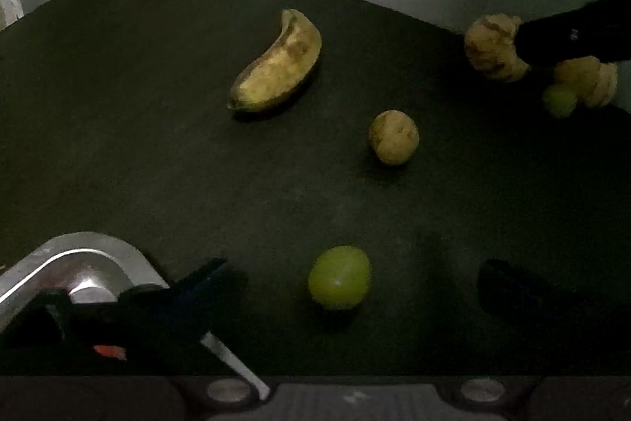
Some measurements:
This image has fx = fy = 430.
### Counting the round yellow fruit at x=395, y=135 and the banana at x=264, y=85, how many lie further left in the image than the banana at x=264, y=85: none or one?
none

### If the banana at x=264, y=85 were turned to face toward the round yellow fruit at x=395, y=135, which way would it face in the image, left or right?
right

